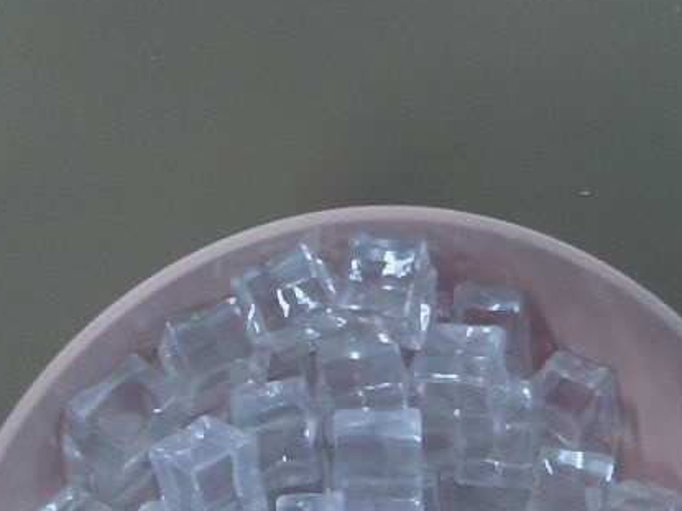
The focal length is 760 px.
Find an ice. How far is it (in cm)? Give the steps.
Position in the image: (207, 470)
Endpoints: (169, 505), (257, 453)
Span in the image = √((257 − 169)² + (505 − 453)²) = 102 px
Real span ≈ 2.5 cm
Depth = focal length × real span / span in the image = 760 × 2.5 / 102 = 18.6 cm
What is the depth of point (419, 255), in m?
0.195
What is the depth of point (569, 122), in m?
0.282
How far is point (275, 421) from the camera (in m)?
0.207
